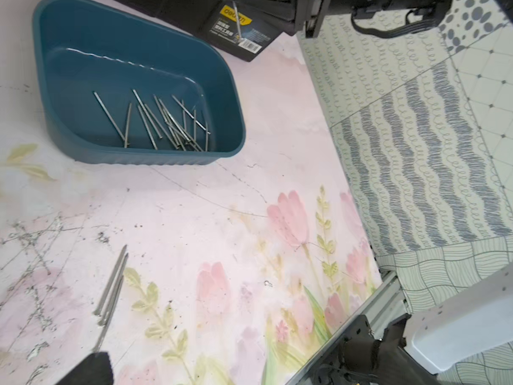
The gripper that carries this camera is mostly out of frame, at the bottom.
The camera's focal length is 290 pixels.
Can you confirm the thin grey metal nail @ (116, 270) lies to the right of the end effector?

no

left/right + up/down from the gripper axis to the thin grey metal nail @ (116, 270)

14.3cm left, 11.5cm down

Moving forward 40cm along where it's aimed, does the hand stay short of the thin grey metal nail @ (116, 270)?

no

